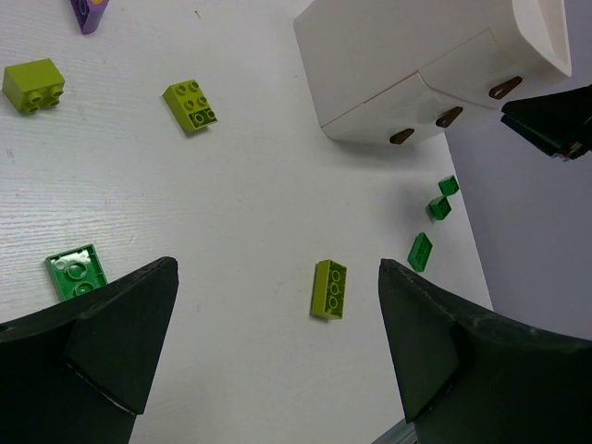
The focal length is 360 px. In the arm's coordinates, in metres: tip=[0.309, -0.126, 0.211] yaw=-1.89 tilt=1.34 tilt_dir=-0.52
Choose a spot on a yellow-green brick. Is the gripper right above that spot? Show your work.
Yellow-green brick: at (329, 277)
Going straight down, the gripper lands at: (121, 315)
Gap right in the picture ≈ 0.219 m
Gap up in the picture ≈ 0.064 m
Picture right, in the arm's axes = (cos(yaw), sin(yaw)) = (cos(-1.89), sin(-1.89)) = (-0.314, -0.949)
Picture up, in the arm's axes = (-sin(yaw), cos(yaw)) = (0.949, -0.314)
Move = gap right * picture right + gap up * picture up = 0.219 * (-0.314, -0.949) + 0.064 * (0.949, -0.314) = (-0.008, -0.228) m
Goal = tip + move = (0.309, -0.126) + (-0.008, -0.228) = (0.301, -0.354) m
Distance to move = sqrt((-0.008)^2 + (-0.228)^2) = 0.228 m
Lined up (within 0.02 m)? 0.228 >= 0.02, so no
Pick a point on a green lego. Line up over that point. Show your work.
Green lego: at (33, 83)
Going straight down, the gripper lands at: (121, 315)
Gap right in the picture ≈ -0.098 m
Gap up in the picture ≈ 0.150 m
Picture right, in the arm's axes = (cos(yaw), sin(yaw)) = (cos(-1.89), sin(-1.89)) = (-0.314, -0.949)
Picture up, in the arm's axes = (-sin(yaw), cos(yaw)) = (0.949, -0.314)
Move = gap right * picture right + gap up * picture up = -0.098 * (-0.314, -0.949) + 0.150 * (0.949, -0.314) = (0.173, 0.046) m
Goal = tip + move = (0.309, -0.126) + (0.173, 0.046) = (0.482, -0.080) m
Distance to move = sqrt(0.173^2 + 0.046^2) = 0.179 m
Already lined up (within 0.02 m)? 0.179 >= 0.02, so no
